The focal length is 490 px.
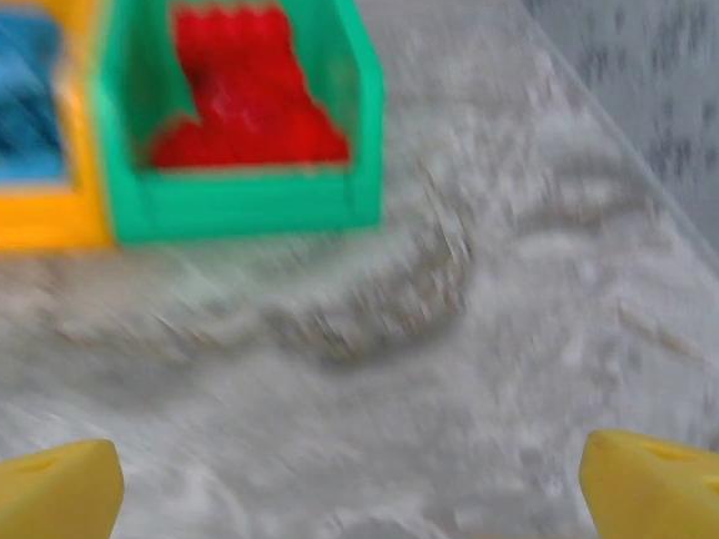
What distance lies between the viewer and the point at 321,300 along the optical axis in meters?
0.237

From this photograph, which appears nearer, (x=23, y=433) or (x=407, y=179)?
(x=23, y=433)

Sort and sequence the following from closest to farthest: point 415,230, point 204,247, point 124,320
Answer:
point 124,320 → point 204,247 → point 415,230

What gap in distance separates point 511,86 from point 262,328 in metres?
0.255

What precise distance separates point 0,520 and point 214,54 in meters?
0.247

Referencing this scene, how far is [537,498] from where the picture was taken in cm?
19.6

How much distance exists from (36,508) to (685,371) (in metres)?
0.264

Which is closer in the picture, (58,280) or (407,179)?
(58,280)

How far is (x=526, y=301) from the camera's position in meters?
0.249

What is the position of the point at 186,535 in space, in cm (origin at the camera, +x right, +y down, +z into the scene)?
(-6.4, 9.8, 17.5)

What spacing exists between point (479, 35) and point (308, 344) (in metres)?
0.298

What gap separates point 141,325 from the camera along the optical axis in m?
0.220

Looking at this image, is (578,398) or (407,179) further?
(407,179)

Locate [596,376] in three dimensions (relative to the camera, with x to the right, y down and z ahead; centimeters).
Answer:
(11.1, 5.0, 23.0)

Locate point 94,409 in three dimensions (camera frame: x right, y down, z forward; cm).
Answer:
(-11.0, 5.8, 19.6)

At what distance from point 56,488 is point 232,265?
17.4 cm

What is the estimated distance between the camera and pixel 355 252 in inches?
10.05

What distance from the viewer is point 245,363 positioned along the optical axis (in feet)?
0.705

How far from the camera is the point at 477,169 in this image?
30.0cm

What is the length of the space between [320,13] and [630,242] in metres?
0.222

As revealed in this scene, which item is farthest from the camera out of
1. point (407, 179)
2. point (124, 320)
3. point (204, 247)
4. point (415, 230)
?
point (407, 179)

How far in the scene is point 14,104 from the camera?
21.4 cm

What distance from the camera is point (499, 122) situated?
1.074ft
